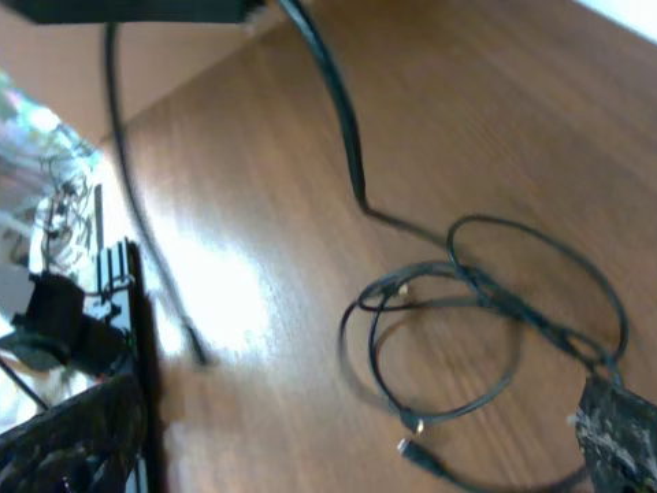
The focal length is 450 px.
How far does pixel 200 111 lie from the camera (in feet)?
2.79

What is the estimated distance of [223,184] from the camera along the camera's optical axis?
0.71 meters

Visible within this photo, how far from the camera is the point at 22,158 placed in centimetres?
244.4

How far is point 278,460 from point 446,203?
13.03 inches

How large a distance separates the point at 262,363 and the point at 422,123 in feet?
1.22

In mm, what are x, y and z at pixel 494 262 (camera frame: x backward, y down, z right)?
(-452, 16, 174)

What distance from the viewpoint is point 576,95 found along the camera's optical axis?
0.52 meters

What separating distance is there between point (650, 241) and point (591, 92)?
0.705ft

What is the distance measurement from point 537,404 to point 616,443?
0.33 meters

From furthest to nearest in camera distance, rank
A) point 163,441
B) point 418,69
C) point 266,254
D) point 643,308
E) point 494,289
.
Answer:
point 418,69 > point 266,254 > point 163,441 > point 494,289 > point 643,308

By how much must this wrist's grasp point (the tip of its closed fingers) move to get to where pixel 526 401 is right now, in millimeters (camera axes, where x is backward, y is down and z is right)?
(-279, 101, 165)

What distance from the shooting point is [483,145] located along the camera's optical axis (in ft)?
1.76

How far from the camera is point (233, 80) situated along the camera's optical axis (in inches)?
33.96

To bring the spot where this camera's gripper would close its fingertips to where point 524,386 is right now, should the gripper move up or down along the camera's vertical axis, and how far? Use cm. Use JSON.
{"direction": "down", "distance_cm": 9.0}

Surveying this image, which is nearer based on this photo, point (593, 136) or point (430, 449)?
point (430, 449)

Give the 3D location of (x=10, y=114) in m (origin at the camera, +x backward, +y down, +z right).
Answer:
(-2.318, -0.658, -1.575)

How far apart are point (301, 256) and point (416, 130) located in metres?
0.23

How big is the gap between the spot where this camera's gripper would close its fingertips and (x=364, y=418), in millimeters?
360

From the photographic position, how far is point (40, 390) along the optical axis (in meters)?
0.60

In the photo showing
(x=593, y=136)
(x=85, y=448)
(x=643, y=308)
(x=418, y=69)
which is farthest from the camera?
(x=418, y=69)

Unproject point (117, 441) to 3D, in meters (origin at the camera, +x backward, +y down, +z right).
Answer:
(-0.088, 0.037, -0.040)

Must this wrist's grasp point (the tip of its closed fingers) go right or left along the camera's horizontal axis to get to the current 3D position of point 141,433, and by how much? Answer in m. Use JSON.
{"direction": "left", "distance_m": 0.047}

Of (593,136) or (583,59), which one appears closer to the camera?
(593,136)

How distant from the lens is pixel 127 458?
0.301ft

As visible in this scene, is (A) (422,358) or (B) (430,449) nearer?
(B) (430,449)

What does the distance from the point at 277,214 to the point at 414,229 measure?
0.20 meters

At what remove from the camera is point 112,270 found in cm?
67.1
